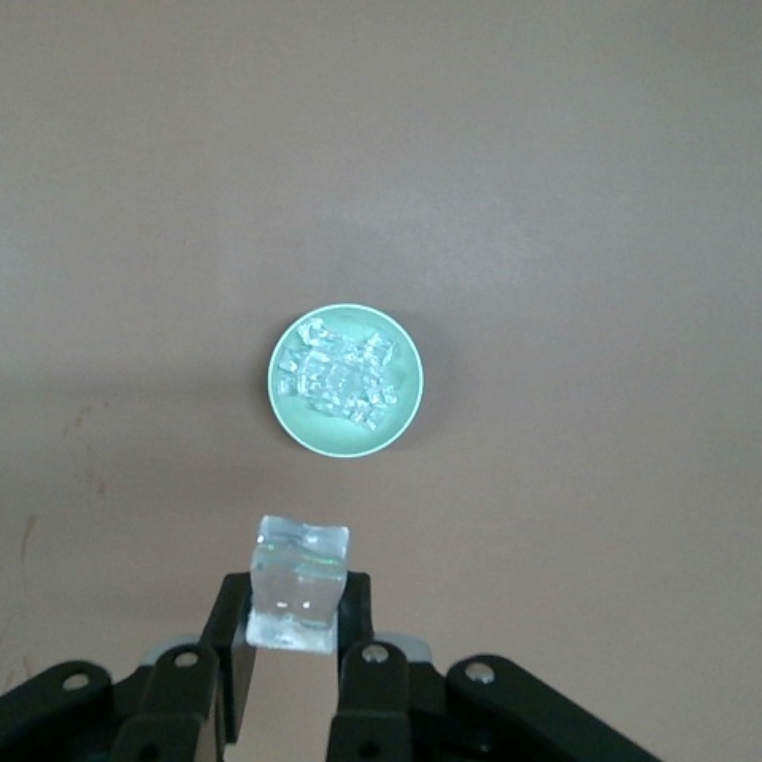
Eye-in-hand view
<question>Could you tell me how long the ice cube at [297, 564] is in the real world? (Unit: cm) Just the number.</question>
<answer>3.1</answer>
<question>Determine the physical width of the ice cube at [297, 564]. (Unit: cm) Just the number.</question>
<answer>2.2</answer>
<question>Find the distance between the ice cube at [297, 564] and the camera. (Unit: cm) Just the number.</question>
<answer>14.5</answer>
<question>Would you mind estimating how wide the bowl at [337, 437] is? (Unit: cm) Just the number.</question>
<answer>13.7</answer>
